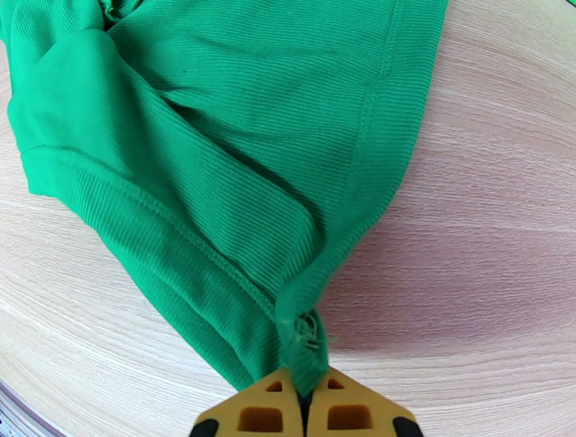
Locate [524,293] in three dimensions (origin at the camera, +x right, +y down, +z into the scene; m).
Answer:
(0.111, 0.035, 0.111)

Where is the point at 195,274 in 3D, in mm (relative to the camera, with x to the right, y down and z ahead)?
(-37, 22, 122)

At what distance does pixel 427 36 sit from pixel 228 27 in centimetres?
8.7

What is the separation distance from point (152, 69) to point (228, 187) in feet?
0.239

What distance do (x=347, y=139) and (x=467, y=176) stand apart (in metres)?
0.053

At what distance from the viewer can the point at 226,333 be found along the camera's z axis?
0.121m

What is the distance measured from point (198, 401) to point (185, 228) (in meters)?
0.089

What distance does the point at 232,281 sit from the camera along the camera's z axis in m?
0.122

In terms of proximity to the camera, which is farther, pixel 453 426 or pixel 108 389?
pixel 108 389

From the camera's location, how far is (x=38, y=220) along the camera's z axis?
5.51 inches

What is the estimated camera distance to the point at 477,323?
4.52 inches

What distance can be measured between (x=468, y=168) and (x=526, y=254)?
0.051 m

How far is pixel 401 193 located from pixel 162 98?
110mm

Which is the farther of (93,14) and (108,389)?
(108,389)

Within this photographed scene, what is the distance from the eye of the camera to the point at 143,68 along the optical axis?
0.413ft

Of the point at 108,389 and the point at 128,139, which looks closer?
the point at 128,139

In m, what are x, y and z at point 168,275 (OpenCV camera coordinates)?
(-0.049, 0.023, 0.120)

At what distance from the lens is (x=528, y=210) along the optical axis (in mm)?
109

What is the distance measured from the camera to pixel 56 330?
144 millimetres

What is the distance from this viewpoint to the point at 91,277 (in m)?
0.136

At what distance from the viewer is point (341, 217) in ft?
0.387
